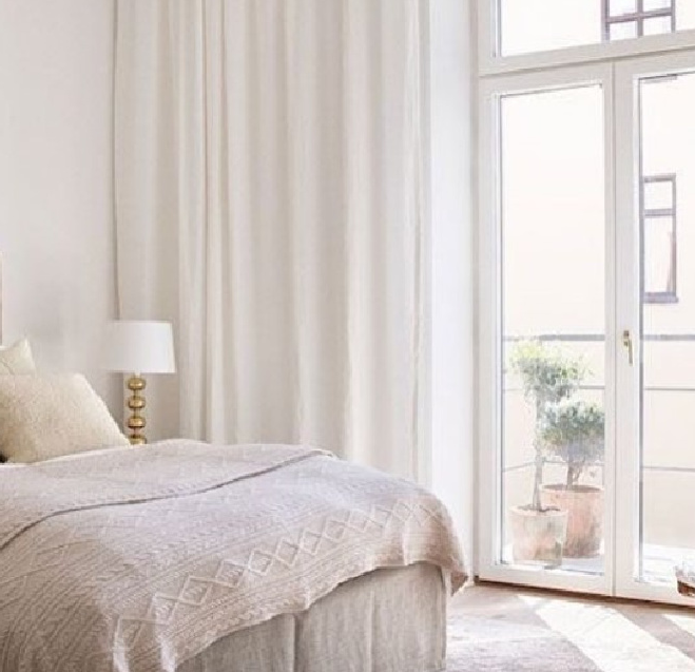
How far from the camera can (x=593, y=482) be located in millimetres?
4722

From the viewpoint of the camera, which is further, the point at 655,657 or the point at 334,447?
the point at 334,447

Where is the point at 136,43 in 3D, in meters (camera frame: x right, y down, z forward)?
(-0.96, -1.33, 5.24)

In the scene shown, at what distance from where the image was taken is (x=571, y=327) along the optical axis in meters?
4.75

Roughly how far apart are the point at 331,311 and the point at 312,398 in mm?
365

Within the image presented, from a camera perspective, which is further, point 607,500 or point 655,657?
point 607,500

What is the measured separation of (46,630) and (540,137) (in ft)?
10.7

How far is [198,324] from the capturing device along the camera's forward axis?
5.08 meters

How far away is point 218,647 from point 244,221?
8.71ft

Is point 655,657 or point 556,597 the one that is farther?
point 556,597

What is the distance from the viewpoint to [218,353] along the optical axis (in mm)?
5006

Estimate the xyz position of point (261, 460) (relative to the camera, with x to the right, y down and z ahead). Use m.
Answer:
(-0.25, 0.36, 3.36)

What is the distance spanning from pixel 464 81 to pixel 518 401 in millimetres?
1374

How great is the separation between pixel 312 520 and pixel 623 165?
2.32 meters

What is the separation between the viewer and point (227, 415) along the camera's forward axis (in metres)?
5.04

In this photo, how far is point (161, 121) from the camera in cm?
524

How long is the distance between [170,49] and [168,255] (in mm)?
930

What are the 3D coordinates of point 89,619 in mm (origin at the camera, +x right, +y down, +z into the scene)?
(-493, 540, 2223)

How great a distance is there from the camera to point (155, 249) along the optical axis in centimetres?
522

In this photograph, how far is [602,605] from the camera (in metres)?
4.53

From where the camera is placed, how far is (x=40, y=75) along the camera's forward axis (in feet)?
16.3
